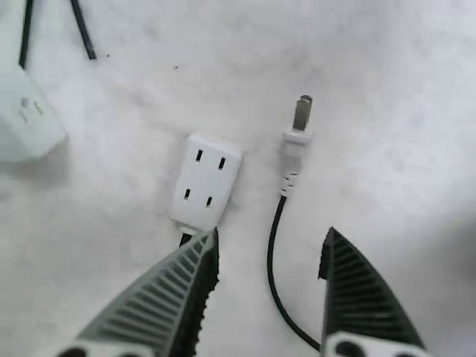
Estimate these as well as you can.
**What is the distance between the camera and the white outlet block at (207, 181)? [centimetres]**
The white outlet block at (207, 181) lies at roughly 17.6 centimetres from the camera.

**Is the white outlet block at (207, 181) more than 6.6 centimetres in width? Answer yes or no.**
No

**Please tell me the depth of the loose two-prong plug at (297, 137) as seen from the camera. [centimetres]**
The distance between the lens and the loose two-prong plug at (297, 137) is 18.4 centimetres.

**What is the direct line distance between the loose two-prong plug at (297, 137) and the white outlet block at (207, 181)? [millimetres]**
The direct distance between the loose two-prong plug at (297, 137) and the white outlet block at (207, 181) works out to 55 millimetres.

